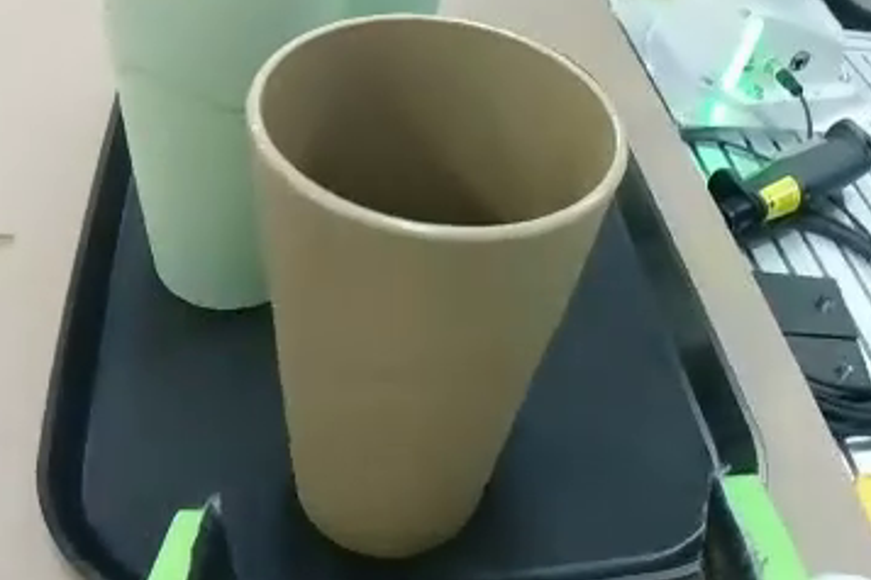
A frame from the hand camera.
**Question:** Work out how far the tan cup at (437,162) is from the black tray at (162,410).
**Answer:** 14.7cm

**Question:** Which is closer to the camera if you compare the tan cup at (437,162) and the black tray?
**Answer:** the tan cup

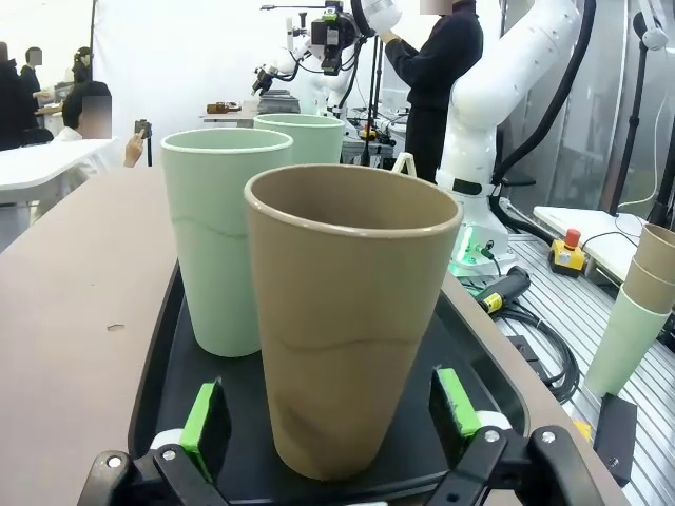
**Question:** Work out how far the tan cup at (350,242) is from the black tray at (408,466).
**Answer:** 16.3cm

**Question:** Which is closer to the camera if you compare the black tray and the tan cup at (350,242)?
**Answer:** the tan cup

